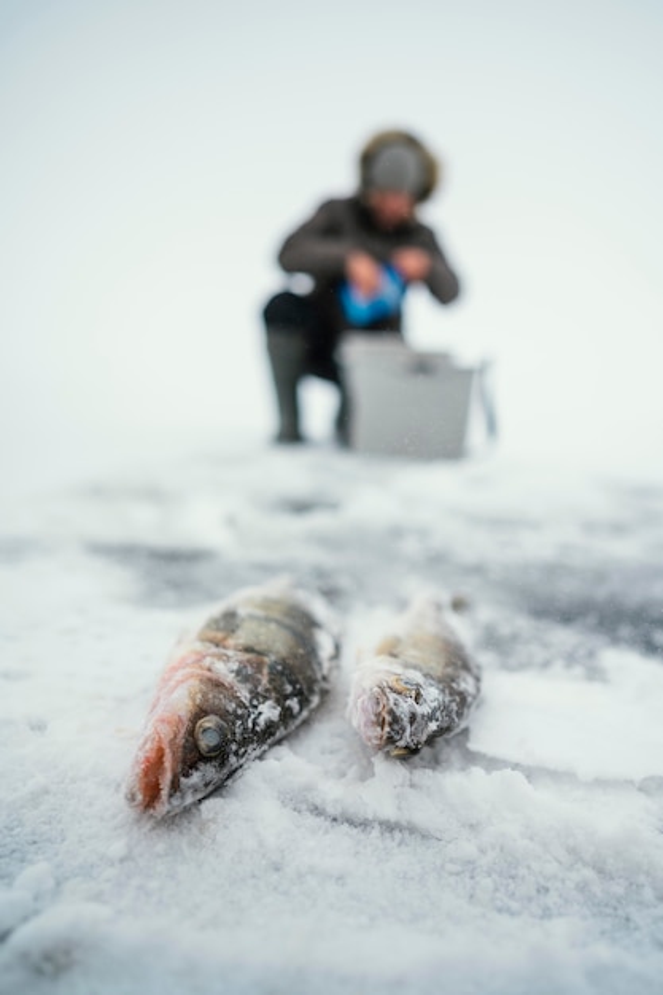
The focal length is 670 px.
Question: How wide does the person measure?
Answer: roughly 0.56 meters

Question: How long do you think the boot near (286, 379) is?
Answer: roughly 0.36 meters

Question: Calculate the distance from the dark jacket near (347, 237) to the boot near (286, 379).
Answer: roughly 0.51 meters

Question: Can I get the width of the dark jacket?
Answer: roughly 0.55 meters

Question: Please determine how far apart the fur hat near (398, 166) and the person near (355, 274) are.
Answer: roughly 0.39 meters

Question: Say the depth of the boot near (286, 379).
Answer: roughly 2.21 meters

